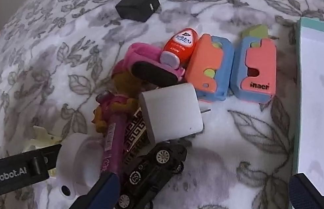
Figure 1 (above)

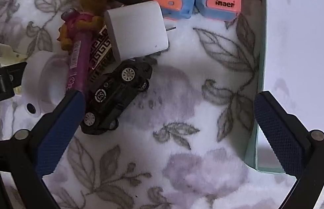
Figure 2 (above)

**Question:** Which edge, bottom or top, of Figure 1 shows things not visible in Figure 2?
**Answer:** Top.

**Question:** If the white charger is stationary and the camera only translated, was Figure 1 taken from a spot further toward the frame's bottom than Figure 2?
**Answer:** No.

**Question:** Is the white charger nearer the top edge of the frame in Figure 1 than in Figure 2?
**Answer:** No.

